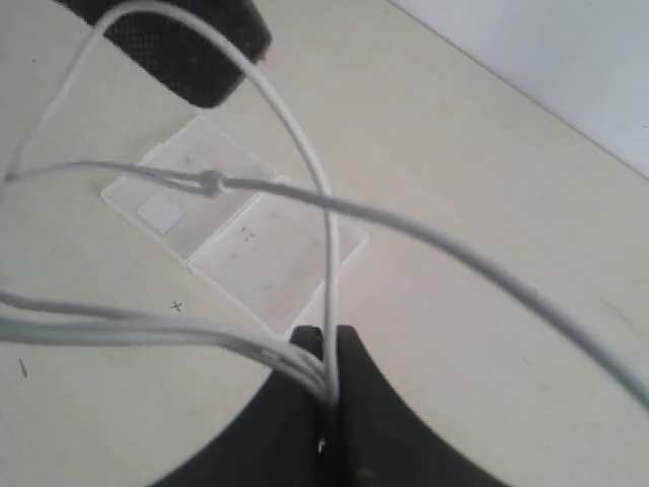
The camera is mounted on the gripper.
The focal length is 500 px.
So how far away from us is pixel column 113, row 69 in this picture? 47.3 cm
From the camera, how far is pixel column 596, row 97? 45.5 cm
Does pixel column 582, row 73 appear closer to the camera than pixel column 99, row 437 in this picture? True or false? false
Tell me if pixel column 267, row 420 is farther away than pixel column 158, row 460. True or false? false
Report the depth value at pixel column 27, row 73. 46.1 cm
